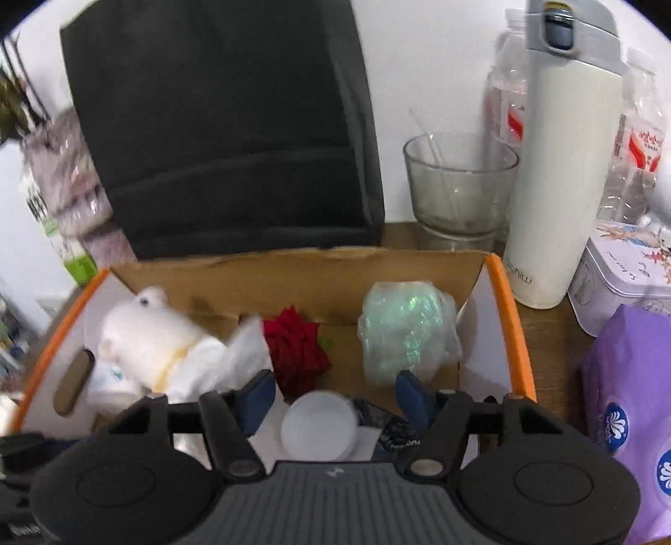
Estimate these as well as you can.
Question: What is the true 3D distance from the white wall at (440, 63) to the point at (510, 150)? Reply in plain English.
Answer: 10.2 centimetres

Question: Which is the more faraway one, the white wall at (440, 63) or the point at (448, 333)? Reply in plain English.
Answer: It's the white wall at (440, 63).

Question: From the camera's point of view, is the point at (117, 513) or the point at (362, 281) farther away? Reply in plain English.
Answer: The point at (362, 281) is the more distant one.

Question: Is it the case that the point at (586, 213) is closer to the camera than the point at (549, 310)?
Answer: Yes.

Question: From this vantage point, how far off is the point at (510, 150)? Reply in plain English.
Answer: Roughly 19.4 centimetres.

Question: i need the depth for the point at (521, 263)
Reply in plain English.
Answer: 20.4 centimetres or so.

